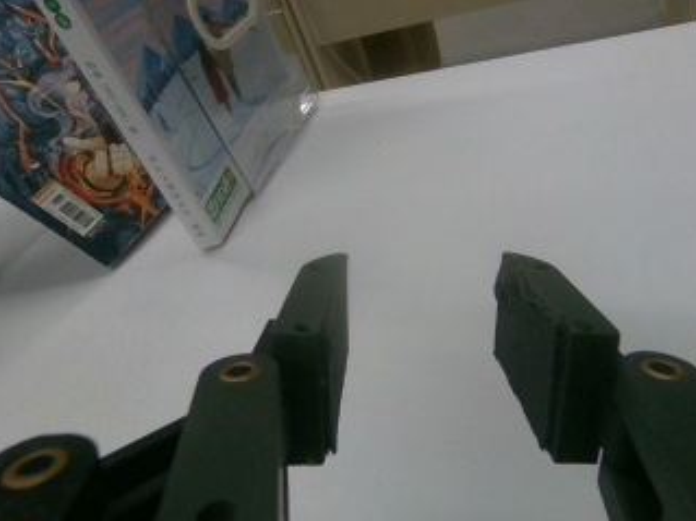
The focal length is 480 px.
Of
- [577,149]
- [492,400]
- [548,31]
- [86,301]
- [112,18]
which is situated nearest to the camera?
[492,400]

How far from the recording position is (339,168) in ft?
1.131

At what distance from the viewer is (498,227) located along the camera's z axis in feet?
0.811

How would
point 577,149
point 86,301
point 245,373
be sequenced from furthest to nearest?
point 86,301
point 577,149
point 245,373

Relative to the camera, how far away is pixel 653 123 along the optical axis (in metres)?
0.260

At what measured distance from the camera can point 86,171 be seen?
348 millimetres

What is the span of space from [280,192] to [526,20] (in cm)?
213.2

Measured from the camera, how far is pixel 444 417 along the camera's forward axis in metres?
0.185

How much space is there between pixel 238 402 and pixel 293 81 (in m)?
0.387

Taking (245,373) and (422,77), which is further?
(422,77)

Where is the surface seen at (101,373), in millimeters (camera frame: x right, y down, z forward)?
(-138, 64, 276)

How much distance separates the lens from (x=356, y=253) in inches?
10.72

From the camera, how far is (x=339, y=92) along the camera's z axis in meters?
0.441

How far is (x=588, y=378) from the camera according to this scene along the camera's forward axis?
7.0cm

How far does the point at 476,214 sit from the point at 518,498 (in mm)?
150

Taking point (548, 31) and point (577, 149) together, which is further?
point (548, 31)

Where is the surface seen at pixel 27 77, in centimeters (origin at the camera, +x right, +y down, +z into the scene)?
(-22.1, -12.7, 34.2)

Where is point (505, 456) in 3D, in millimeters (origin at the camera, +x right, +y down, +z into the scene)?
(56, 70, 166)

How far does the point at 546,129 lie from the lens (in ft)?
0.956

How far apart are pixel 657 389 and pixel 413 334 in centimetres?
15.8

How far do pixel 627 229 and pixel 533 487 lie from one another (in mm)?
130

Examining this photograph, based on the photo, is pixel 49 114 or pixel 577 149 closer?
pixel 577 149

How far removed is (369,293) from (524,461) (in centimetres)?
11.2
